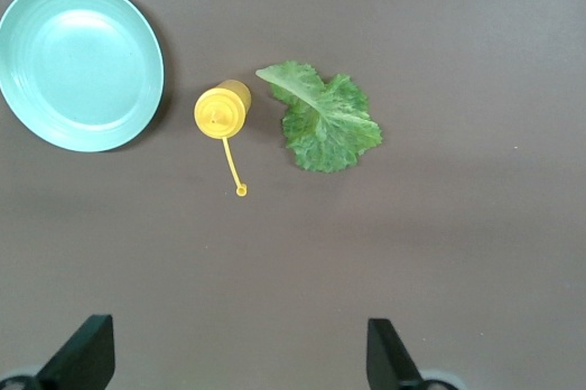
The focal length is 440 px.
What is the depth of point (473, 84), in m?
0.532
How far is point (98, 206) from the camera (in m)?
0.580
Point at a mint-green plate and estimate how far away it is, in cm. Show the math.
Location: (76, 53)
Opposite edges: (14, 0), (143, 129)
Apparent span = √((143 − 14)² + (129 − 0)²) = 182 px
True span ≈ 20.0 cm
Distance from the camera = focal length × true span / apparent span = 440 × 20.0 / 182 = 48.4 cm
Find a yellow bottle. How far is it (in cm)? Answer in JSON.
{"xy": [223, 105], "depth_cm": 39.1}
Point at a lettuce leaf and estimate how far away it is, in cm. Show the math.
Location: (328, 128)
Opposite edges: (302, 64), (346, 167)
Apparent span = √((346 − 302)² + (167 − 64)²) = 112 px
True span ≈ 14.0 cm
Distance from the camera = focal length × true span / apparent span = 440 × 14.0 / 112 = 55.0 cm
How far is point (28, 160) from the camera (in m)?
0.563
